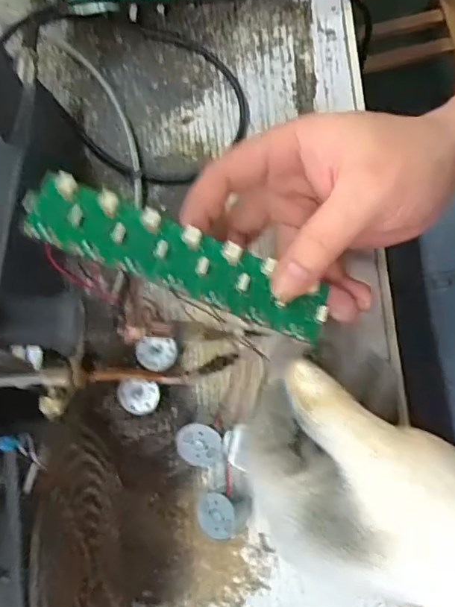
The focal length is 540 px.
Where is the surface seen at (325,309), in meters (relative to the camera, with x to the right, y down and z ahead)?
(0.046, 0.003, 0.250)

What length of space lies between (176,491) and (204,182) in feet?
0.546

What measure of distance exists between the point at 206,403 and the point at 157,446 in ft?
0.119

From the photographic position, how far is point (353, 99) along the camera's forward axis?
1.098ft

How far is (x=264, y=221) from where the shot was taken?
276 mm

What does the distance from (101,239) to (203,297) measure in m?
0.052

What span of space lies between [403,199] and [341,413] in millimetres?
96

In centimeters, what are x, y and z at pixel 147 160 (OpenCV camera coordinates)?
(-5.1, -9.1, 34.1)

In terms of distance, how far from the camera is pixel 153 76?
351 mm

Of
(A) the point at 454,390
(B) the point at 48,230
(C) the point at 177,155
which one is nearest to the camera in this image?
(B) the point at 48,230

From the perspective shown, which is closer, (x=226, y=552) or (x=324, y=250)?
(x=324, y=250)

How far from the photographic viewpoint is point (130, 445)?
11.90 inches

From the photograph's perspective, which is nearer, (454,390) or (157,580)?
(157,580)

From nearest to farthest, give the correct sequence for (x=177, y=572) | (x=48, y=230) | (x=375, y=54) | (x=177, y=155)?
1. (x=48, y=230)
2. (x=177, y=572)
3. (x=177, y=155)
4. (x=375, y=54)

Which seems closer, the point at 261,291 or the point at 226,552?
the point at 261,291

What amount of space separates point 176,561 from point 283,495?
99 millimetres

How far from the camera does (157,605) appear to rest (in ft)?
0.930

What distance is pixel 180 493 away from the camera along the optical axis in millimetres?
295

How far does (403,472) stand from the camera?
202mm

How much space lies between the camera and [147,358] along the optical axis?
29.9 centimetres

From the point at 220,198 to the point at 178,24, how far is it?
17.3 cm

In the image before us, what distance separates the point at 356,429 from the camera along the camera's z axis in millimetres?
210

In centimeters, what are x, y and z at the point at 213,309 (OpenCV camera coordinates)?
(-0.6, 0.3, 24.2)
